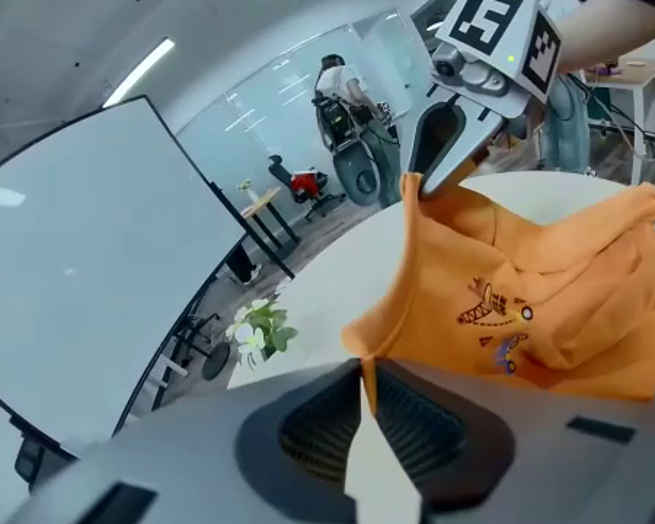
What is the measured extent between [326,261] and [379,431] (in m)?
0.473

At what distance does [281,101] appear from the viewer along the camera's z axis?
2977 millimetres

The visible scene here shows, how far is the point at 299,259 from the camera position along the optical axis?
8.749 ft

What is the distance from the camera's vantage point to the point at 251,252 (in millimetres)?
3742

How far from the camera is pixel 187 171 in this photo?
949mm

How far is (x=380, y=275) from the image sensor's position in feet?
1.534

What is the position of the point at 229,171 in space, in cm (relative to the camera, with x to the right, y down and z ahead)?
(-164.5, -146.8, 337.1)

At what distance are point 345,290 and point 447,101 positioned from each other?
41.6 cm

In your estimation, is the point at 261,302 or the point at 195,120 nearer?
the point at 261,302

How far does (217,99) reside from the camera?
283.9cm

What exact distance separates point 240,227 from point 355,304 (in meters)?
0.932

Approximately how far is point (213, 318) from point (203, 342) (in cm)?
45.9

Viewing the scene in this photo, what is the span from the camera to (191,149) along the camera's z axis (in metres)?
3.126

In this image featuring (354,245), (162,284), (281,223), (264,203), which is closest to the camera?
(354,245)

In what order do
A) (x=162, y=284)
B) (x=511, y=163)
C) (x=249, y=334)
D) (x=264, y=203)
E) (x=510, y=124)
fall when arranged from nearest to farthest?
1. (x=510, y=124)
2. (x=249, y=334)
3. (x=162, y=284)
4. (x=511, y=163)
5. (x=264, y=203)

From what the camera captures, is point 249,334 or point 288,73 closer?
point 249,334

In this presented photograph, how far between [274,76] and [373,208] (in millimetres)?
2651

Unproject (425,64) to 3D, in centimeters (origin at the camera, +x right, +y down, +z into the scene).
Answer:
(160.0, -350.3, 277.7)

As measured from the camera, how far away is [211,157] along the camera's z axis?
127.57 inches

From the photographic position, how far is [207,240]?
99.0 centimetres

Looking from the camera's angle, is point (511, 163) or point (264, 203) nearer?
point (511, 163)

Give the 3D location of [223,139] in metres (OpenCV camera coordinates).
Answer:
(-1.716, -1.930, 3.136)

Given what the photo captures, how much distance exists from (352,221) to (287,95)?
2356mm
